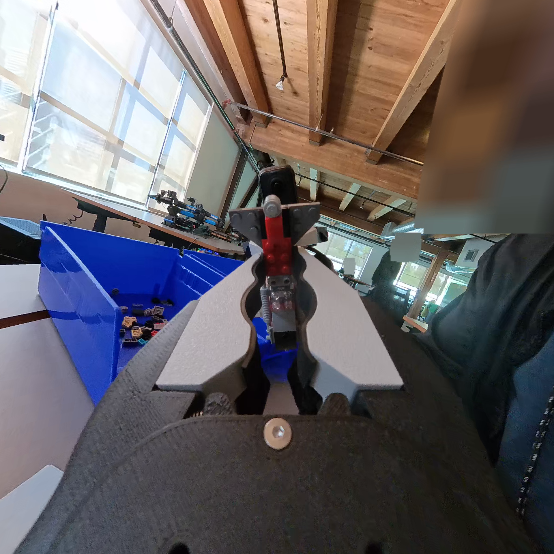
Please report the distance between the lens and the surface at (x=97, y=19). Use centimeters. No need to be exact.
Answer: roughly 214 cm
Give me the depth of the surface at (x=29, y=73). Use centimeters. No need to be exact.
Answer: roughly 187 cm
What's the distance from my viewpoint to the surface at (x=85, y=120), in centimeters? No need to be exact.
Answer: roughly 238 cm
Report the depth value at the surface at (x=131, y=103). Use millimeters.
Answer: roughly 2764 mm
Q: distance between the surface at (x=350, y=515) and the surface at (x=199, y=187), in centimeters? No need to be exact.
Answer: roughly 515 cm
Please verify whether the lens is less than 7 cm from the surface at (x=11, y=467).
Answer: no
